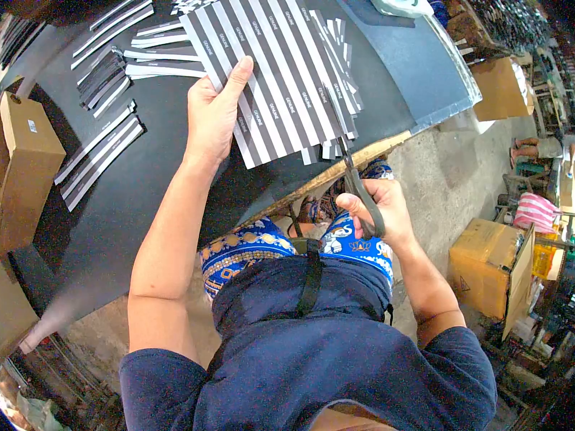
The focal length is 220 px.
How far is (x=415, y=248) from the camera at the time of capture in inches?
9.91

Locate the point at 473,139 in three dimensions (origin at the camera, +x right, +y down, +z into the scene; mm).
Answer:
(1575, -630, 1274)

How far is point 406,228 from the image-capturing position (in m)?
0.244

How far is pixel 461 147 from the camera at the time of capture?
1.285 metres

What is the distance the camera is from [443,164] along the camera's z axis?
1.264m

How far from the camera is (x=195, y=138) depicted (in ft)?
0.654

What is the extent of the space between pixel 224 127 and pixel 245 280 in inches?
10.43

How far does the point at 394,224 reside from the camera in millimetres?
241

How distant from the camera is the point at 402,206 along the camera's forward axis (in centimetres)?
24.2

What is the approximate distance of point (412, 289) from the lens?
0.942 ft

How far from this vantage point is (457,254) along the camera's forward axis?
1309 mm

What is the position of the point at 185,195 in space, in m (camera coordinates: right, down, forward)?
(-0.106, -0.020, 0.213)

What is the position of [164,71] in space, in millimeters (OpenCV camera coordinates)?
(-182, -217, 238)

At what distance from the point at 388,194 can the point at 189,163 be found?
0.747ft
